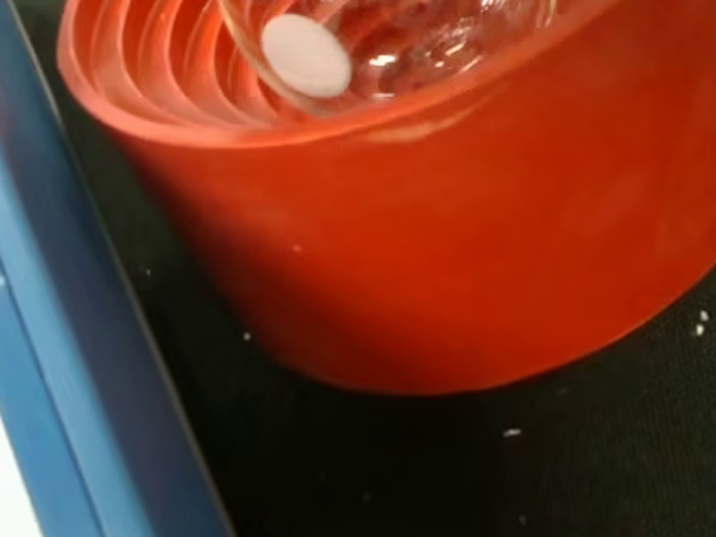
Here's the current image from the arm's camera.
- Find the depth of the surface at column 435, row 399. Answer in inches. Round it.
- 6 in
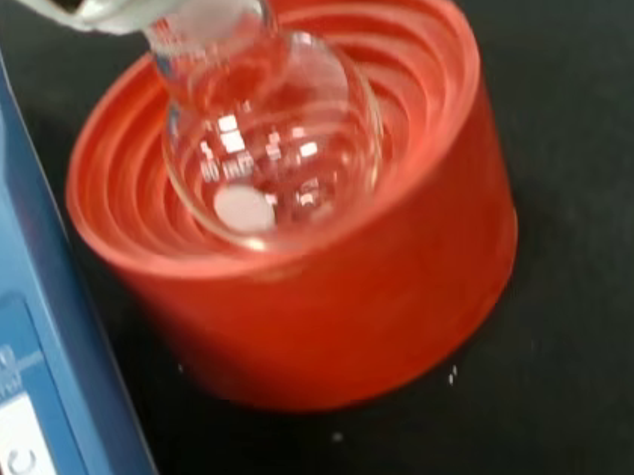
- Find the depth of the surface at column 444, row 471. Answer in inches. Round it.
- 7 in
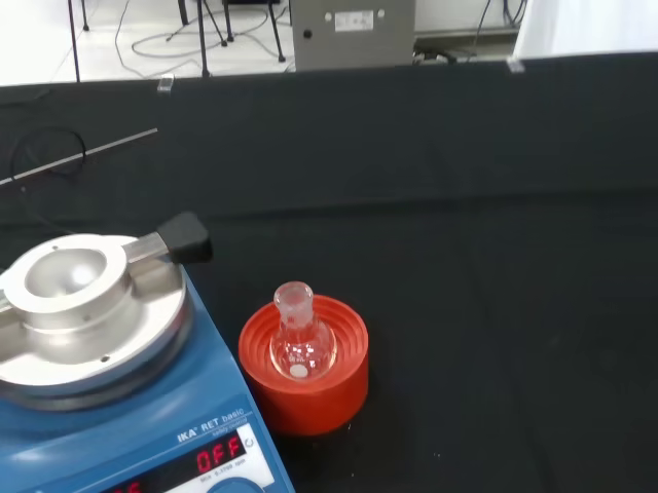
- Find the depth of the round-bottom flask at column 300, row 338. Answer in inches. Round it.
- 17 in
